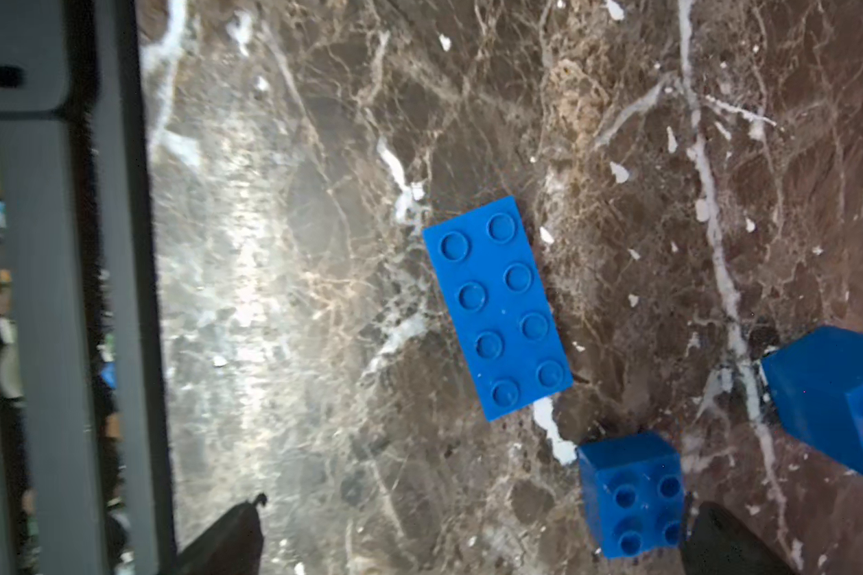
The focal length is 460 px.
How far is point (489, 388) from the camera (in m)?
0.149
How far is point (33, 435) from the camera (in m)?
0.154
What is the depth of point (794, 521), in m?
0.193
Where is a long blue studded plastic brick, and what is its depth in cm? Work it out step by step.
Position in the image: (480, 251)
Opposite edges: (467, 213), (531, 403)
Size in the image = √((531 − 467)² + (403 − 213)²) = 200 px
True size ≈ 6.2 cm
Depth = focal length × true size / size in the image = 460 × 6.2 / 200 = 14.3 cm
